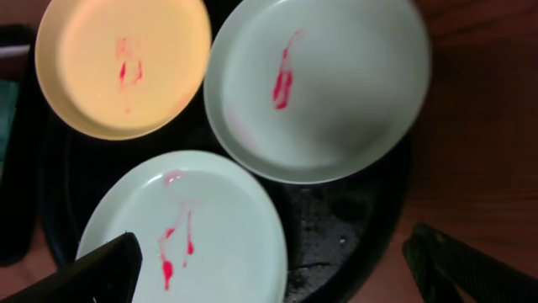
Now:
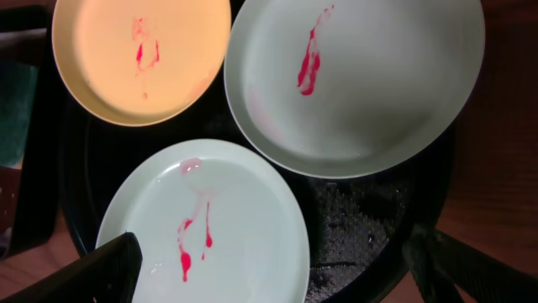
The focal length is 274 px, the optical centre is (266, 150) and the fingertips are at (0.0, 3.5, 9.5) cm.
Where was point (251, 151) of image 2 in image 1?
[231, 162]
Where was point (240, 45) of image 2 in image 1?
[220, 64]
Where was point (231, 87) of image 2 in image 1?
[211, 102]
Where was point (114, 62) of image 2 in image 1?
[97, 79]
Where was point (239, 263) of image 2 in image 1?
[220, 268]
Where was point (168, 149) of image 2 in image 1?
[151, 160]
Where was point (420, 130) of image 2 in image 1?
[382, 138]
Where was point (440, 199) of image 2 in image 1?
[401, 200]
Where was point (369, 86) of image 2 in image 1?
[337, 100]
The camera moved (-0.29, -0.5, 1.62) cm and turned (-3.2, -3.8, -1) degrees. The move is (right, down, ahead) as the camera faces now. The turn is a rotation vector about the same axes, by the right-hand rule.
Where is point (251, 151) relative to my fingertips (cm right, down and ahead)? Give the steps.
Match in image 1: (231, 162)
Lens distortion: small
Without the rotation = (231, 162) rotated by (3.2, 3.8, 1) degrees = (249, 146)
Disparity in y = 146 − 151 = -5 px, too small to triangulate
Depth by eye ≈ 21.9 cm
Right of the camera = (x − centre x) × depth ÷ focal length = (251 − 266) × 21.9 ÷ 274 = -1.2 cm
Down from the camera = (y − centre y) × depth ÷ focal length = (151 − 150) × 21.9 ÷ 274 = 0.1 cm
Offset = (right, down, depth) − fingertips = (-1.2, 0.1, 21.9) − (0.0, 3.5, 9.5) = (-1.2, -3.4, 12.4) cm
Between the fingers? no
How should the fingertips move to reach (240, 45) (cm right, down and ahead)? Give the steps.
Match in image 1: (220, 64)
Lens distortion: small
Without the rotation = (220, 64) rotated by (3.2, 3.8, 1) degrees = (239, 47)
Disparity in y = 47 − 45 = 2 px, too small to triangulate
Depth by eye ≈ 23.2 cm
Right of the camera = (x − centre x) × depth ÷ focal length = (240 − 266) × 23.2 ÷ 274 = -2.2 cm
Down from the camera = (y − centre y) × depth ÷ focal length = (45 − 150) × 23.2 ÷ 274 = -8.9 cm
Offset = (right, down, depth) − fingertips = (-2.2, -8.9, 23.2) − (0.0, 3.5, 9.5) = (-2.2, -12.4, 13.7) cm
Between the fingers? no
